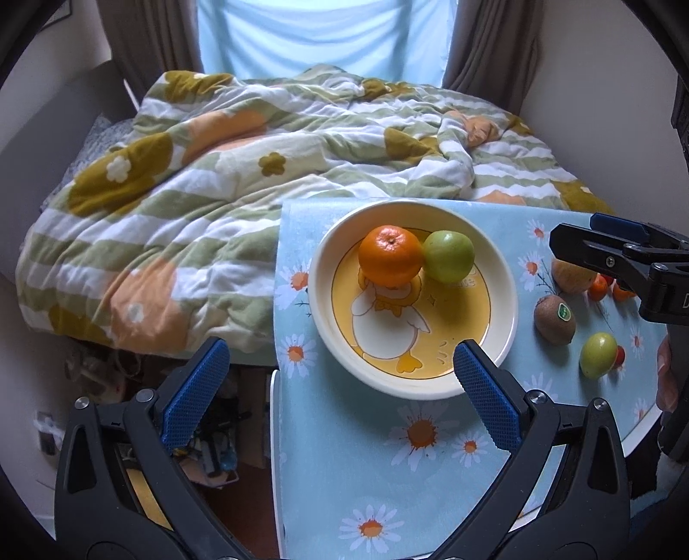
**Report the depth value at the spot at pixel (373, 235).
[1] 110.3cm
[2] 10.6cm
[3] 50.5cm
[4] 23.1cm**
4

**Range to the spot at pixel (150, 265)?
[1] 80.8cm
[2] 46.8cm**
2

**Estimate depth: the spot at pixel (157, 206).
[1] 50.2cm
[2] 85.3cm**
1

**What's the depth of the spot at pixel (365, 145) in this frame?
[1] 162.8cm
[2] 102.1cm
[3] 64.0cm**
3

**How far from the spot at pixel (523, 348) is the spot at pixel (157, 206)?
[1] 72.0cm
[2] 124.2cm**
1

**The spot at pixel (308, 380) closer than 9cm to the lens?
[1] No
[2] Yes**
1

